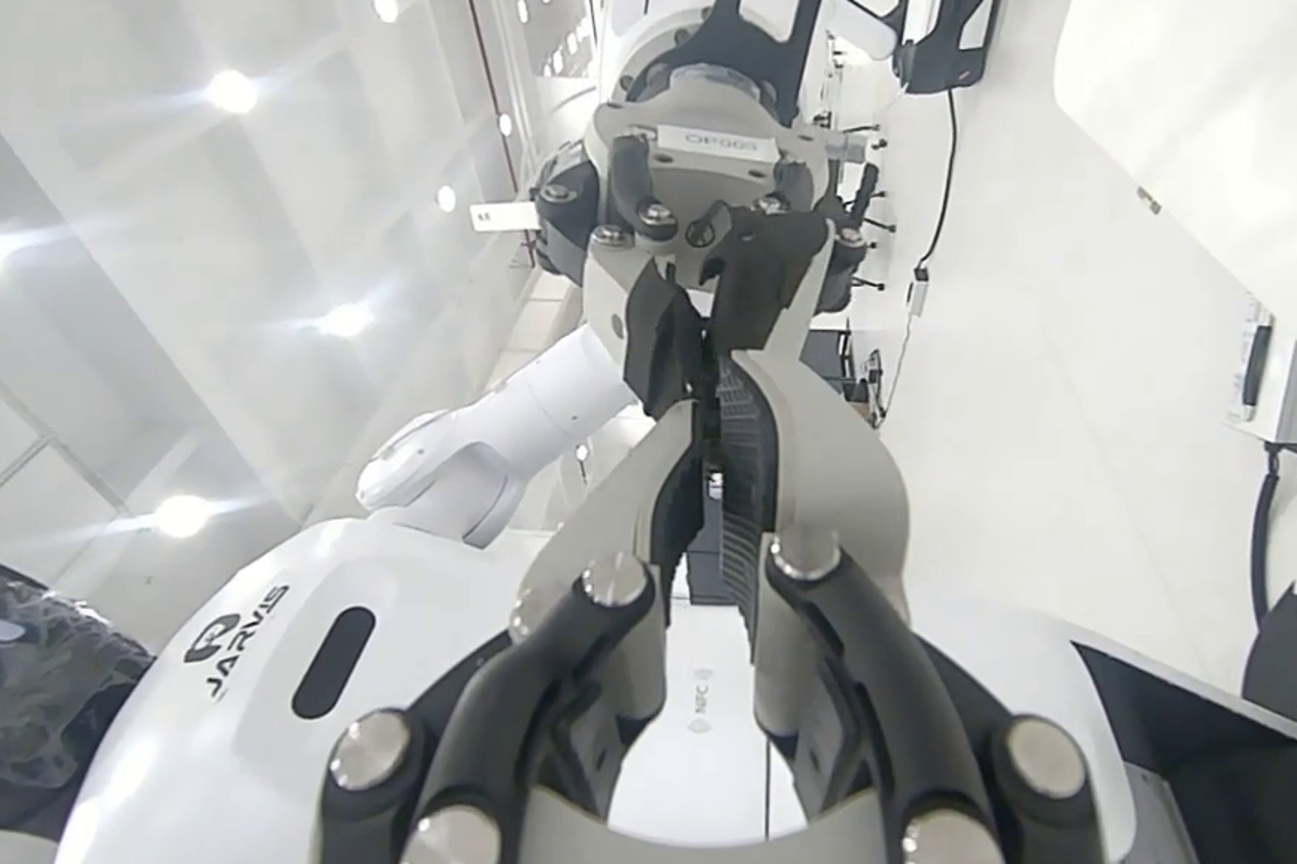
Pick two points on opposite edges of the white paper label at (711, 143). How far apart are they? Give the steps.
Real size ≈ 3.5 cm
Edges: (657, 136), (779, 153)
Size in pixels = √((779 − 657)² + (153 − 136)²) = 123 px
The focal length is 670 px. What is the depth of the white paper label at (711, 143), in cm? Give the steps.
Distance from the camera = focal length × real size ÷ size in pixels = 670 × 3.5 ÷ 123 = 19.1 cm
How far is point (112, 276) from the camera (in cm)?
386.4
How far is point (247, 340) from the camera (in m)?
4.64
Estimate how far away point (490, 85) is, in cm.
694.9
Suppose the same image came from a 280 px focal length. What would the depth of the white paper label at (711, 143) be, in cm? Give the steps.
Distance from the camera = focal length × real size ÷ size in pixels = 280 × 3.5 ÷ 123 = 8.0 cm
